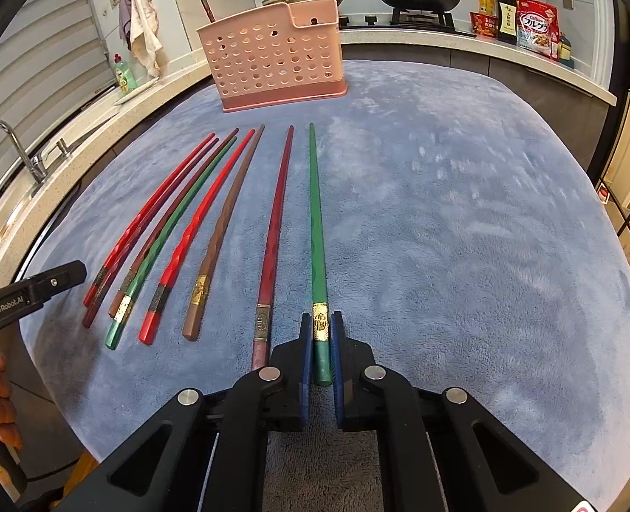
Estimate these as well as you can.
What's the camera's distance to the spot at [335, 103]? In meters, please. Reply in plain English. The estimated depth of the spot at [335, 103] from the camera is 0.284 m.
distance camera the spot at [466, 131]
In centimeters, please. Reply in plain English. The spot at [466, 131] sits 21.3 cm from the camera.
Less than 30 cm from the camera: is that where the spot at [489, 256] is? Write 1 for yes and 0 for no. 1
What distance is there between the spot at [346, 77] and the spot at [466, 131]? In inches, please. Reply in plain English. The segment joining the spot at [346, 77] and the spot at [466, 131] has a length of 9.7 in.
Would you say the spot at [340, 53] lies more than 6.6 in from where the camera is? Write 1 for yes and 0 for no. 1
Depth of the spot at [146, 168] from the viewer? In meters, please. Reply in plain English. Looking through the camera, the spot at [146, 168] is about 0.276 m away.
